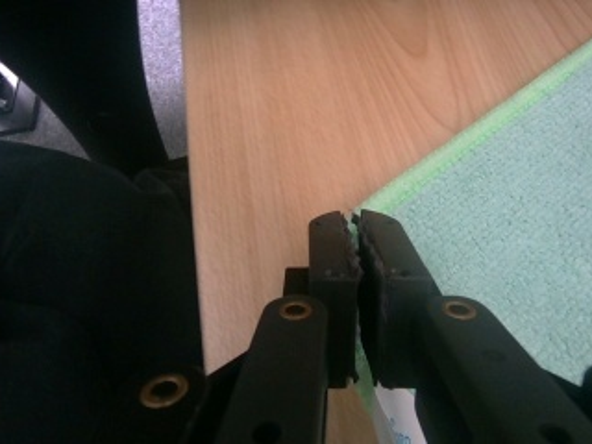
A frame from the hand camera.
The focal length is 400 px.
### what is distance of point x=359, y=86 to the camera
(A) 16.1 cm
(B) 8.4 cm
A

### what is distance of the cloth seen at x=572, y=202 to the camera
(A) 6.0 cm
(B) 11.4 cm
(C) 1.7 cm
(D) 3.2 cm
B

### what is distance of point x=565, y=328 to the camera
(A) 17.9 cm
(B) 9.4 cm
B

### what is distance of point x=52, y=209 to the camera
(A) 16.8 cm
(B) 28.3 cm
A

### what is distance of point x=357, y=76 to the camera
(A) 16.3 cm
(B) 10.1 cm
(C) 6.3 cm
A

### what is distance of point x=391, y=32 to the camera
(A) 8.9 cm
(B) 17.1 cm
B

